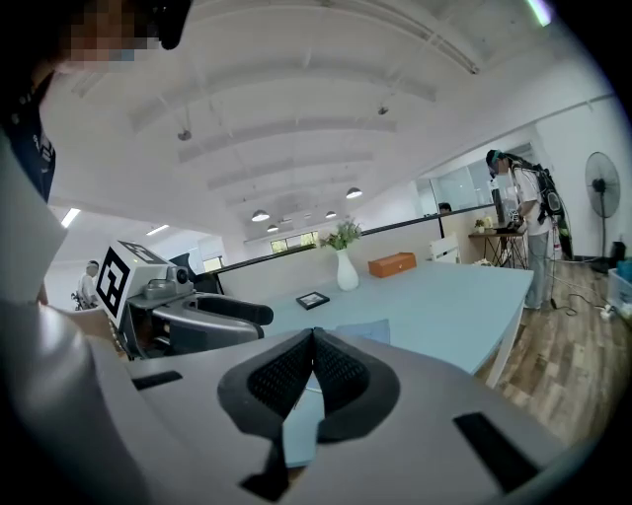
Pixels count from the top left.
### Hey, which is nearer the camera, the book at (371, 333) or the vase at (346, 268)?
The book

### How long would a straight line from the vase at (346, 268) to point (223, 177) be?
14 feet

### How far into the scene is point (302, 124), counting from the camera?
9 feet

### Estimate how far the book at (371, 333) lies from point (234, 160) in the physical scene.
14 feet

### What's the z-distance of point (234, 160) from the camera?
10 feet

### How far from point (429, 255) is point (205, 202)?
16 feet

